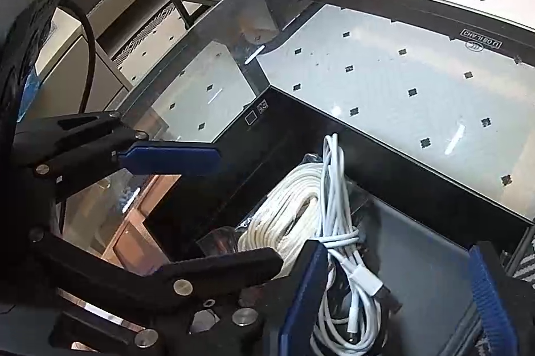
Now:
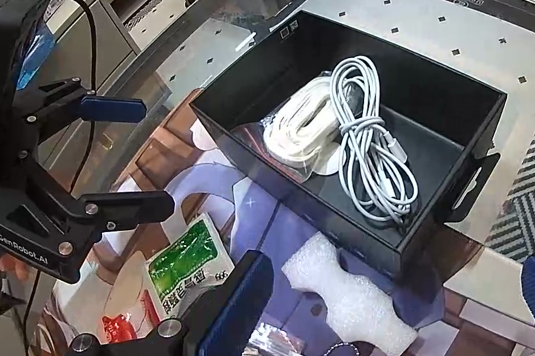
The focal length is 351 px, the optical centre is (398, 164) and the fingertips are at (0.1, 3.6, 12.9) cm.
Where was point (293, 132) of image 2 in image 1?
[272, 243]
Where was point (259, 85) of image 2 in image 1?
[236, 175]
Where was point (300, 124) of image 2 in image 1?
[281, 232]
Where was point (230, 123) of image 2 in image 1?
[206, 222]
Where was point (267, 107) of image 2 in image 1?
[247, 203]
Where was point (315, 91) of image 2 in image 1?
[296, 187]
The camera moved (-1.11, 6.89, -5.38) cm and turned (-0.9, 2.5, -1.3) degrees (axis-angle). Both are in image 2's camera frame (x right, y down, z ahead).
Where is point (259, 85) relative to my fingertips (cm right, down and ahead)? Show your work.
In image 1: (236, 175)
Lens distortion: too large to triangulate
Estimated depth ≈ 25.8 cm
Right of the camera ≈ -11.1 cm
Down from the camera ≈ -6.3 cm
Offset = (right, down, depth) - fingertips = (-11.1, -6.3, 25.8) - (0.1, 3.6, 12.9) = (-11.2, -9.9, 12.9) cm
Between the fingers? no
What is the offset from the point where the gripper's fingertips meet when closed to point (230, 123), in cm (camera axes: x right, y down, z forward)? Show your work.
In image 1: (206, 222)
Lens distortion: too large to triangulate
Estimated depth ≈ 24.8 cm
Right of the camera ≈ -13.0 cm
Down from the camera ≈ -3.2 cm
Offset = (right, down, depth) - fingertips = (-13.0, -3.2, 24.8) - (0.1, 3.6, 12.9) = (-13.1, -6.8, 11.9) cm
Between the fingers? no
